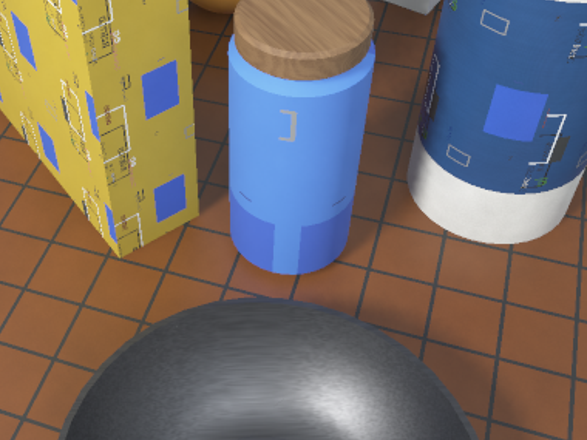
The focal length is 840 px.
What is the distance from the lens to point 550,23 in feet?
1.21

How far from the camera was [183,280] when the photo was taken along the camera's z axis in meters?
0.45

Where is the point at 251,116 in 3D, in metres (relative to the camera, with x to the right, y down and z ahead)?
(-0.019, -0.046, 0.373)

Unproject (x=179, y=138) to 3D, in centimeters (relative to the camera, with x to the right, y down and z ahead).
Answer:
(-5.7, -4.2, 42.4)

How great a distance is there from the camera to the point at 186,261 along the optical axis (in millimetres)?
458

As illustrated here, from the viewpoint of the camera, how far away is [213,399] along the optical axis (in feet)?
1.29

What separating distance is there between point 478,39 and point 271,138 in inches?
4.05

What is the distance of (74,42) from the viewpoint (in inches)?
13.83

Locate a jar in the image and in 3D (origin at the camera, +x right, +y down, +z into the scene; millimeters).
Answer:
(297, 119), at (1, -43, 365)

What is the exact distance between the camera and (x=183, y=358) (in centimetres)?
38.9

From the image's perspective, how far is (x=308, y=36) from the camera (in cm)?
35.0

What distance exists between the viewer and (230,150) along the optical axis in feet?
1.35
